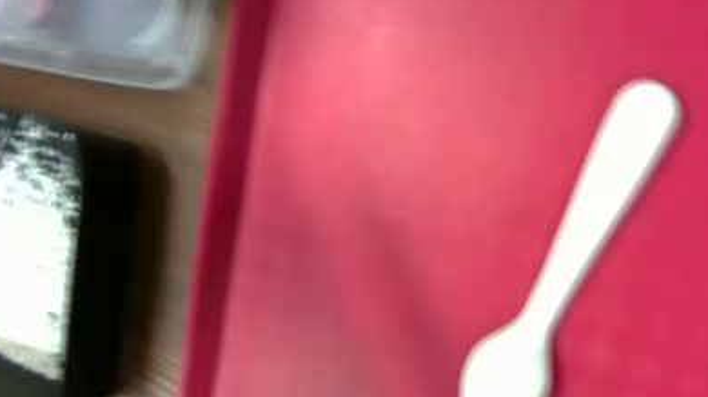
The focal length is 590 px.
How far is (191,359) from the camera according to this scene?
0.321m

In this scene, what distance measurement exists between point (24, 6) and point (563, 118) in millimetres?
334

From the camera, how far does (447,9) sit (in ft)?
0.837

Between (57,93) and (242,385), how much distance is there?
221 mm

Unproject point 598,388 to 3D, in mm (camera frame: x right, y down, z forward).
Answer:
(98, 76, 223)

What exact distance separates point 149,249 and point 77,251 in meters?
0.040

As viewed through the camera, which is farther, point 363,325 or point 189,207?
point 189,207

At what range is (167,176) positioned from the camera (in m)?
0.344

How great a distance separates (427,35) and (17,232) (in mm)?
313

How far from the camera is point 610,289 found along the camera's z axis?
0.725ft

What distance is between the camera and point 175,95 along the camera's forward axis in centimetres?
34.0

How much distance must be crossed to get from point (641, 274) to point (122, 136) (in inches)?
11.56

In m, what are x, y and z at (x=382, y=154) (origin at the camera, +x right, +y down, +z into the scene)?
(0.014, -0.020, 0.272)

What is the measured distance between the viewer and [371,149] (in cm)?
27.5

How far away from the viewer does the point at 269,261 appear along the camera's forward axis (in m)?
0.306

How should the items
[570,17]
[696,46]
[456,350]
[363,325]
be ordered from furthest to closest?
[363,325]
[456,350]
[570,17]
[696,46]

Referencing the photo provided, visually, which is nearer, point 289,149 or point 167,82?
point 289,149

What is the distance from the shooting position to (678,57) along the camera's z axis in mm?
209

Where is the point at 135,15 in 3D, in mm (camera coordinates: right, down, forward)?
(-120, -101, 343)

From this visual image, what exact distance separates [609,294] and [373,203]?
0.365 feet

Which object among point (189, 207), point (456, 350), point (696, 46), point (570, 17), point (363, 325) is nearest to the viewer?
point (696, 46)

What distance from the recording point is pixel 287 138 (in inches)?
11.79

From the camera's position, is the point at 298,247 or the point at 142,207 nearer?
the point at 298,247
